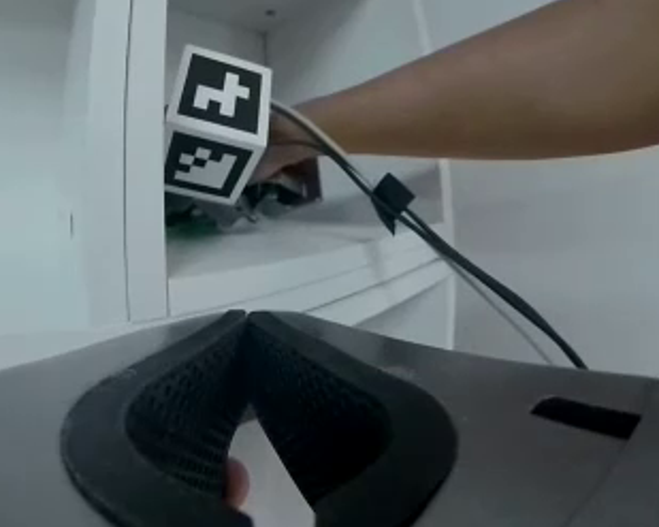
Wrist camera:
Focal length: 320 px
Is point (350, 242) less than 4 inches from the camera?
No

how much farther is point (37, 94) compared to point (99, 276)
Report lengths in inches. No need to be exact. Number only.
4

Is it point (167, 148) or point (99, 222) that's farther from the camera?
point (167, 148)

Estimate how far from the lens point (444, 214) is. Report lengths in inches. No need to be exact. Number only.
13

